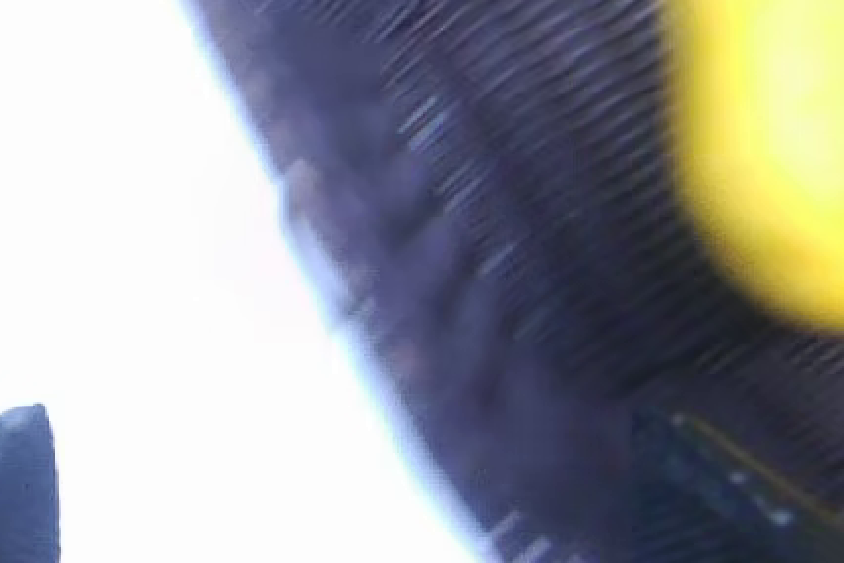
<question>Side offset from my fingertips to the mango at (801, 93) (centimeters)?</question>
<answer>I'd say 10.6 centimeters right.</answer>
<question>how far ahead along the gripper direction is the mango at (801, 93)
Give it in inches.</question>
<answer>4.6 inches along the approach axis.</answer>
